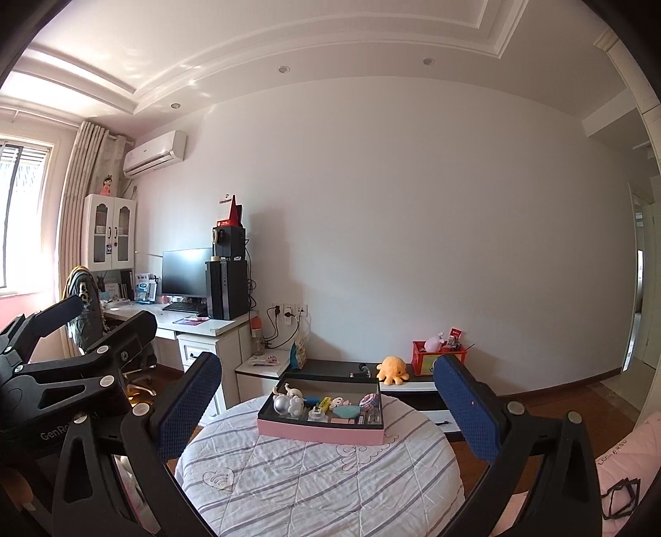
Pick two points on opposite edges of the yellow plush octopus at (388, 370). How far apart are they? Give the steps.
Real span ≈ 18.1 cm
Endpoints: (376, 370), (407, 370)
Apparent span = 407 − 376 = 31 px
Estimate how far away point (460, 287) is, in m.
1.55
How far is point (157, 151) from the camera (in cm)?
173.4
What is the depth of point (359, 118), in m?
1.60
